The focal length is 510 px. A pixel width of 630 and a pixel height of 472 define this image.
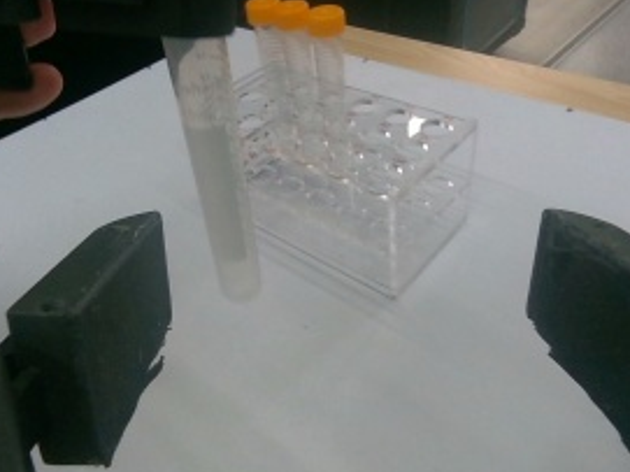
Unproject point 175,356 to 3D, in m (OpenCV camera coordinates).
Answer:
(-0.074, 0.064, 0.267)

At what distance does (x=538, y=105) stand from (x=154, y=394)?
358mm

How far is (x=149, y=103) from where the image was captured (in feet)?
1.597

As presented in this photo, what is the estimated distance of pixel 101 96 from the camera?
508mm

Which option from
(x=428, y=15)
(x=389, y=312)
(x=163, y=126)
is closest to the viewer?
(x=389, y=312)

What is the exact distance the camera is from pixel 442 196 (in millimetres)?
295

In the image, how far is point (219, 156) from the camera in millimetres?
147

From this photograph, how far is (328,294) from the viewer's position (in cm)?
28.9

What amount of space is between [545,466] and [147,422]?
0.590ft

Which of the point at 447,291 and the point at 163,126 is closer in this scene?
the point at 447,291

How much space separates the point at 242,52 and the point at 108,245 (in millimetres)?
511

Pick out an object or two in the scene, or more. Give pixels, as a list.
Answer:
- clear rack (368, 187)

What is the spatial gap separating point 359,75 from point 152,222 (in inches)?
16.71

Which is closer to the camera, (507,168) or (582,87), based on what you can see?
(507,168)

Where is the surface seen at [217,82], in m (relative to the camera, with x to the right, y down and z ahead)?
(-0.026, -0.040, 0.133)

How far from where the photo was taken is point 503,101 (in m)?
0.423

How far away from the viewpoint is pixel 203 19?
11.3 centimetres

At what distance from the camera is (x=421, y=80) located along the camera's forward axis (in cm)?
46.3
